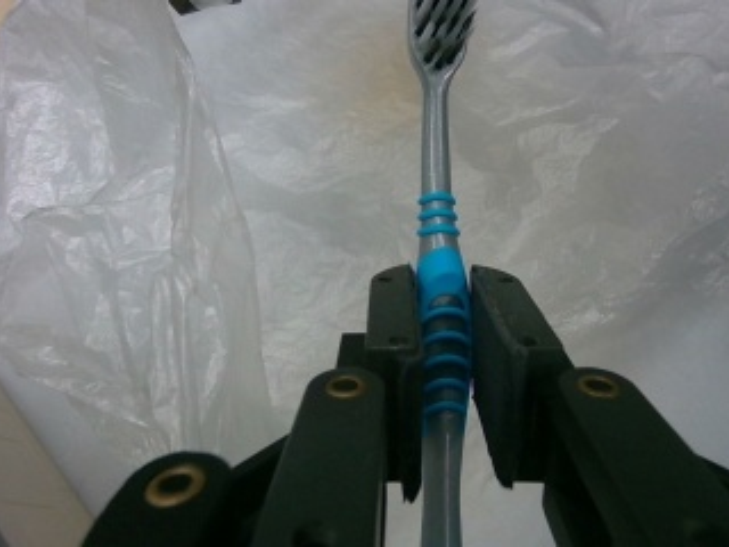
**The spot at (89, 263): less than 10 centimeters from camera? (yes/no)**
no

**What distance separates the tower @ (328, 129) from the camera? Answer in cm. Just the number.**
no tower in this image

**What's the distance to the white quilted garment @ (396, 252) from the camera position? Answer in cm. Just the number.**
not in view

